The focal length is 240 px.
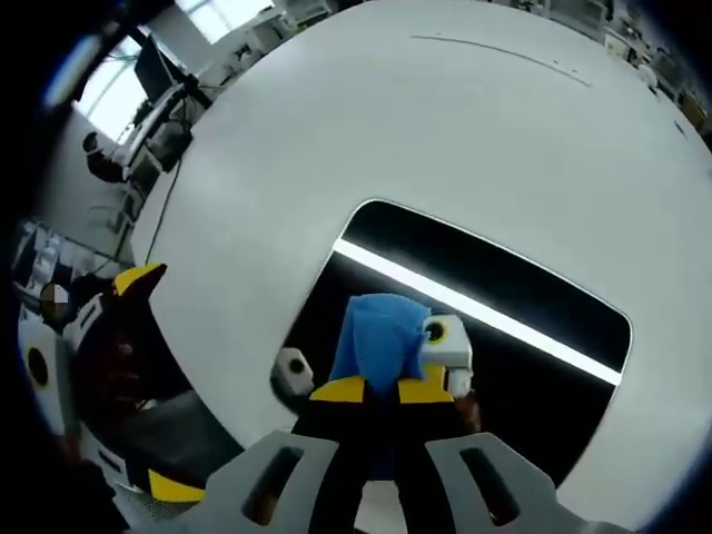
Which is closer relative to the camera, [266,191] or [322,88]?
[266,191]

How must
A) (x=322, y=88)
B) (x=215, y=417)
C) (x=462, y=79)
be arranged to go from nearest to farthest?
(x=215, y=417) < (x=462, y=79) < (x=322, y=88)

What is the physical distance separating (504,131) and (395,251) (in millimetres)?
151

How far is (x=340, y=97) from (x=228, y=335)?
0.916 feet

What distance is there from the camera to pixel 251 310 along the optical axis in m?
0.172

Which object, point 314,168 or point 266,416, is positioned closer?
point 266,416

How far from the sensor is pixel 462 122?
0.549 feet

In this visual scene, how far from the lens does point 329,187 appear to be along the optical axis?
18.2cm

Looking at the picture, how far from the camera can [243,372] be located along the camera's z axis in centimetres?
16.1

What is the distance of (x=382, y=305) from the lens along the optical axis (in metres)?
0.111

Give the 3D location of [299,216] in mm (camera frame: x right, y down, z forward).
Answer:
(-58, -46, 182)

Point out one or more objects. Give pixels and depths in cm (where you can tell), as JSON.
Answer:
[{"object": "dark mirror", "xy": [556, 323]}, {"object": "blue cleaning cloth", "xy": [382, 337], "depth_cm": 10.5}, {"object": "round white table", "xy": [445, 134], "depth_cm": 16.8}]

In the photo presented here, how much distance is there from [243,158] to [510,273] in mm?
301

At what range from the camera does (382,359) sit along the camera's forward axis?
101 millimetres

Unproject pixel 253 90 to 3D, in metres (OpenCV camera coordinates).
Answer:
(-0.229, -0.352, 0.309)

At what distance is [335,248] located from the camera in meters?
0.159

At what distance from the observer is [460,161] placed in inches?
6.22

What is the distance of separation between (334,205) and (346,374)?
124mm
